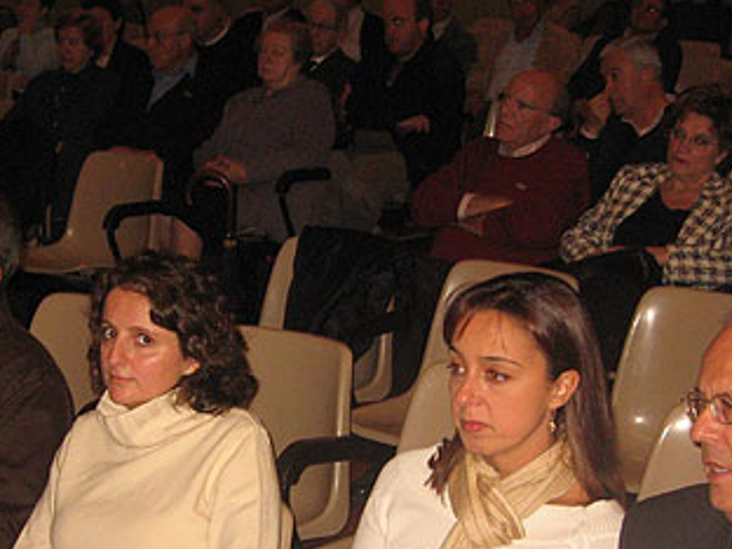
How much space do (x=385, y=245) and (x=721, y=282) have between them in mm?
1014

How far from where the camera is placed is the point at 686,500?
7.03 feet

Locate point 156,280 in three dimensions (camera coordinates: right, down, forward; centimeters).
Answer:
(-38, 1, 264)

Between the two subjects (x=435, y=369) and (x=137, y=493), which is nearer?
(x=137, y=493)

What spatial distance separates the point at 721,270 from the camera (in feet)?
14.3

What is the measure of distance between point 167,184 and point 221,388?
173 inches

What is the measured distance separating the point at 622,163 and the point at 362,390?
1409mm

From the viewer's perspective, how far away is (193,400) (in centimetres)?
263

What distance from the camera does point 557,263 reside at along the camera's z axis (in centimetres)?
480

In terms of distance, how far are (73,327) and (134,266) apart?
1240mm

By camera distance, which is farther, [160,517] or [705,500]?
[160,517]

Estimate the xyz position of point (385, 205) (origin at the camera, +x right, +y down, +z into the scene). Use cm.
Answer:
(9, -31, 661)

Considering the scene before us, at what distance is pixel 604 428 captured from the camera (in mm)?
2286

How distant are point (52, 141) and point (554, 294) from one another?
213 inches

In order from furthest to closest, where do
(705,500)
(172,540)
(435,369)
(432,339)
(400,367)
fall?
(400,367) > (432,339) > (435,369) > (172,540) > (705,500)

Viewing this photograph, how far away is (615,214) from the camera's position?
471cm

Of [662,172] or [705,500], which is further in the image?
[662,172]

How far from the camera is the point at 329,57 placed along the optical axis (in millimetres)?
8007

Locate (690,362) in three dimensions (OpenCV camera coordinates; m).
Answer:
(0.78, 0.21, 3.52)

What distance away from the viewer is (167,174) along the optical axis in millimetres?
6987

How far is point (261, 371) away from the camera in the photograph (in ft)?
11.6

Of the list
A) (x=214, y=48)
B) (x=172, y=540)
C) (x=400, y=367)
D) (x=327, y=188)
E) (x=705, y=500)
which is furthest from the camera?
(x=214, y=48)

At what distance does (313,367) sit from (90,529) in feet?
3.24
